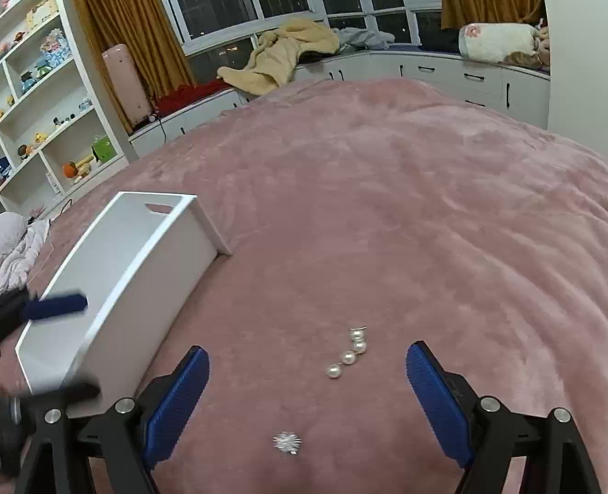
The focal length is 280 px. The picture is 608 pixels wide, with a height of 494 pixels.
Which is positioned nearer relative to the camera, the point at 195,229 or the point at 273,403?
the point at 273,403

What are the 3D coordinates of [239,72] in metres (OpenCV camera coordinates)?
(-0.402, -1.092, 1.480)

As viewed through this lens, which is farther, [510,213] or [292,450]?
[510,213]

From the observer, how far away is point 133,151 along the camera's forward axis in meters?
1.35

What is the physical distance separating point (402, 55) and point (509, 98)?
81.1 cm

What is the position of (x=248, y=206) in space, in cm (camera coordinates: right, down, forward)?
(-8.1, -6.1, 40.9)

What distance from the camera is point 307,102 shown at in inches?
23.69

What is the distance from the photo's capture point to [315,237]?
13.11 inches

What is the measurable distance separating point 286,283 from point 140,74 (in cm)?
194.1

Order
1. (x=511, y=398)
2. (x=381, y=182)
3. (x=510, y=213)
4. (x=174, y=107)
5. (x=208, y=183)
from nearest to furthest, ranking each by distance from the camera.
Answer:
(x=511, y=398), (x=510, y=213), (x=381, y=182), (x=208, y=183), (x=174, y=107)

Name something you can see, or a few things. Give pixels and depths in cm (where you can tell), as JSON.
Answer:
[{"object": "short pearl strand", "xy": [349, 354]}, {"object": "pink plush bedspread", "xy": [447, 221], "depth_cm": 30.2}, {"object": "small sparkly silver stud", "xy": [287, 443], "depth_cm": 17.8}]

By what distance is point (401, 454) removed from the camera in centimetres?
14.6

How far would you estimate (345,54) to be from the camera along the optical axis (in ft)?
5.58

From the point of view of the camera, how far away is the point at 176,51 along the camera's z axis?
1516mm

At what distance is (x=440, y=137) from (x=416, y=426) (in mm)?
465

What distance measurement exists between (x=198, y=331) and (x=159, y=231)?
114 millimetres

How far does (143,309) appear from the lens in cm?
25.4

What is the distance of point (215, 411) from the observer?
0.21 meters
